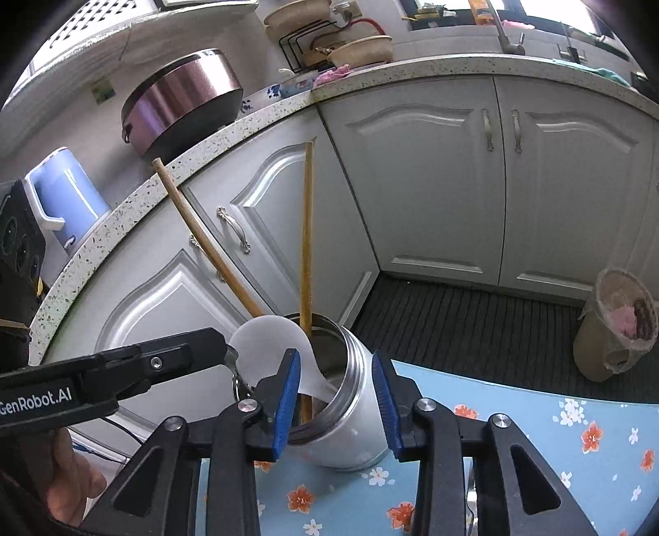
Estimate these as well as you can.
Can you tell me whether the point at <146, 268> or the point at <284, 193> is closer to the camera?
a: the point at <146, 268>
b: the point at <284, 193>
a: the point at <146, 268>
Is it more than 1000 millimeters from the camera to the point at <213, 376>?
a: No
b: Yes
a: No
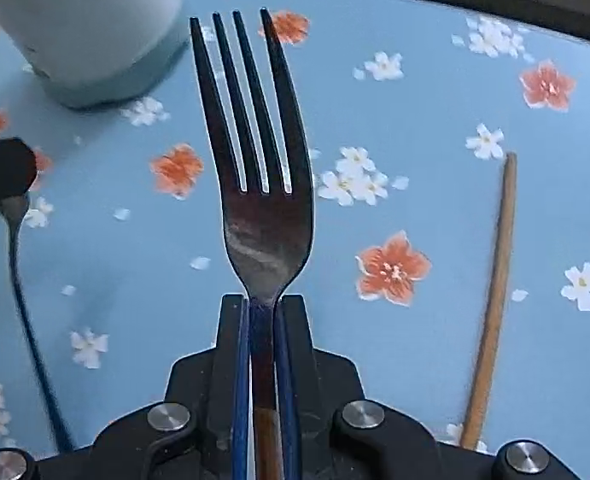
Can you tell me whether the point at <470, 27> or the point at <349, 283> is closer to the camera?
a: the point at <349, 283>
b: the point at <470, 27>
a: the point at <349, 283>
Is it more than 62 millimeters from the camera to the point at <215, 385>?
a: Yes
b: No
a: Yes
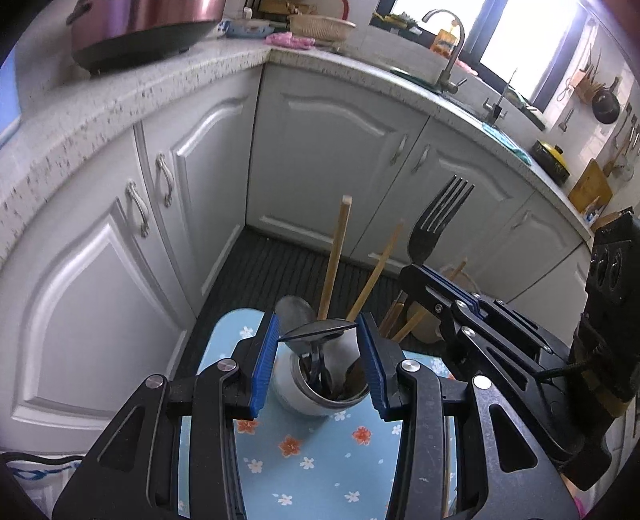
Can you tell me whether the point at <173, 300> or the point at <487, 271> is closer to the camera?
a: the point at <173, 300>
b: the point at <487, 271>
a: the point at <173, 300>
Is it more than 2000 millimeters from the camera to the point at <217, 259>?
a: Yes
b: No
b: No
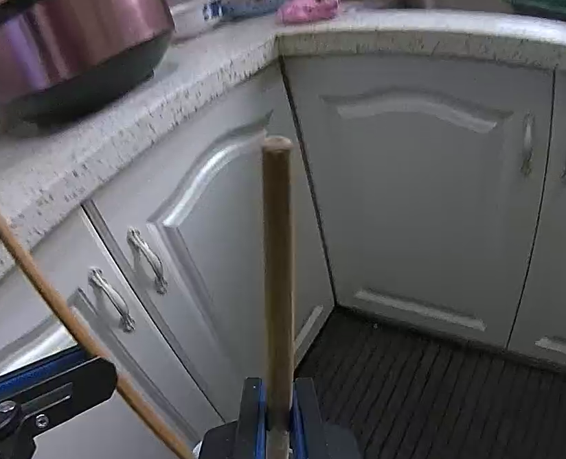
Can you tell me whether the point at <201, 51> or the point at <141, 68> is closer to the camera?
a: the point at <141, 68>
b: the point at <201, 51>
a: the point at <141, 68>
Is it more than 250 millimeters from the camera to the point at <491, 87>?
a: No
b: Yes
b: Yes
